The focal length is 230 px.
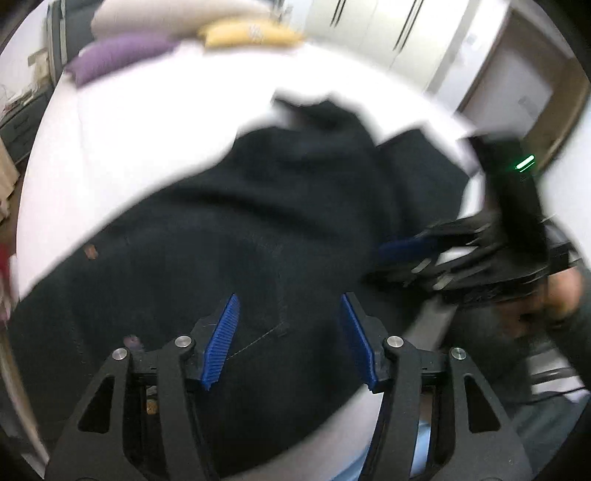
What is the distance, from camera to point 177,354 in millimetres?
64

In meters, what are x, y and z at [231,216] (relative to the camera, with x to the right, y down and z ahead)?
(-0.046, -0.021, 0.166)

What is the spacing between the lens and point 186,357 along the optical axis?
0.216ft

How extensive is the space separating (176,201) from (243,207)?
56 millimetres

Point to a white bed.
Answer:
[140, 125]

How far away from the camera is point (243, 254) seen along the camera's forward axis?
0.155 m

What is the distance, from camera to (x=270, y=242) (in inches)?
6.43

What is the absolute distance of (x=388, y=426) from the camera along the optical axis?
39 mm

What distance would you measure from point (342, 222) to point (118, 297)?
0.173 metres

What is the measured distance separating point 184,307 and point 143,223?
0.077 metres

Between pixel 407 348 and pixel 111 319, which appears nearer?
pixel 407 348

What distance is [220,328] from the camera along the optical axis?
0.288 feet

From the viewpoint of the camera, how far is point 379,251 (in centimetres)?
17.4

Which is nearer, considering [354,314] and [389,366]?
[389,366]

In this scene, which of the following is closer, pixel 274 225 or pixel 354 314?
pixel 354 314

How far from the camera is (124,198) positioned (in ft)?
0.548

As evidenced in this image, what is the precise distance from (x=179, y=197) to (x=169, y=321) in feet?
0.321

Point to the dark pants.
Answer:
(258,229)

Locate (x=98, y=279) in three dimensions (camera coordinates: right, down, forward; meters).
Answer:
(-0.130, 0.024, 0.109)
